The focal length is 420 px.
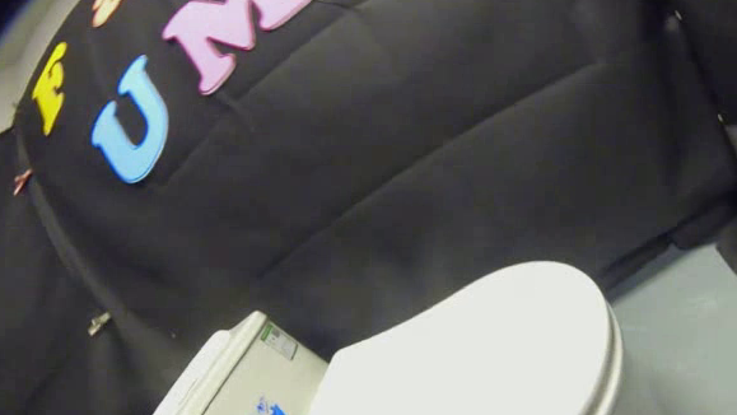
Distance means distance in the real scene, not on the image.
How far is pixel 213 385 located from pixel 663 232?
3.003 feet

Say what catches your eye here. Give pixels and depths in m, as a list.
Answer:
- white tank (229, 411): 0.475 m
- black cloth walls (433, 116): 0.769 m

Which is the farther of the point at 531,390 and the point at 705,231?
the point at 705,231

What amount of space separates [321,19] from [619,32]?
0.570m

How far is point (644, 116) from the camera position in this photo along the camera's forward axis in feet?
2.130

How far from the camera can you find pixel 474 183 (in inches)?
31.03

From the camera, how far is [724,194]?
0.659 m

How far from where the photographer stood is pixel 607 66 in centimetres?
64.1

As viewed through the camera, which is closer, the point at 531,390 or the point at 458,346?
the point at 531,390

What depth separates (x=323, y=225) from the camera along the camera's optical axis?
91.9 centimetres

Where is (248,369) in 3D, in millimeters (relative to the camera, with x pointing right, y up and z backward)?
(-192, -244, -547)

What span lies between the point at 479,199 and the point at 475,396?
559 mm

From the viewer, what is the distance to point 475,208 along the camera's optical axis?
2.641 feet

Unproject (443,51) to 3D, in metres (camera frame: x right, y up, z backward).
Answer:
(0.110, 0.332, -0.723)

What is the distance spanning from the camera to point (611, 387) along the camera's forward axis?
209 mm

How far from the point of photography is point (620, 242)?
0.752 meters

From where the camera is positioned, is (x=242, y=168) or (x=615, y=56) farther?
(x=242, y=168)

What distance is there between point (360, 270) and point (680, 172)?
2.410ft
